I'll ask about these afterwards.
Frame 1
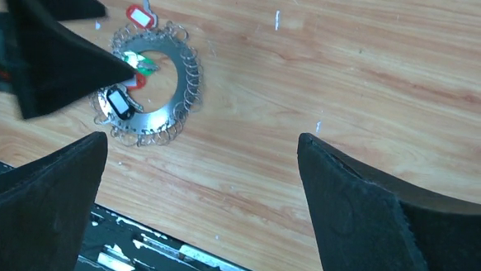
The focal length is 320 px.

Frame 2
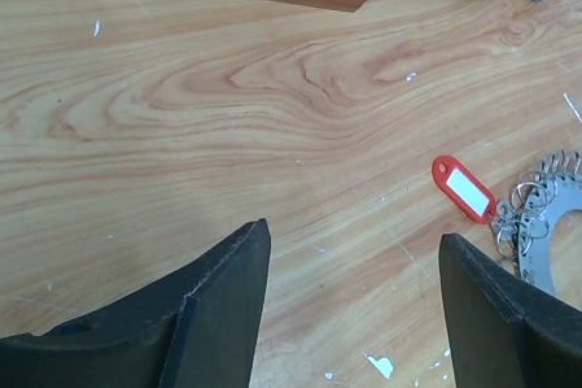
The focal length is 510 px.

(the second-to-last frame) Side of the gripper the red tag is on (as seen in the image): left
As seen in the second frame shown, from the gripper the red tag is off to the right.
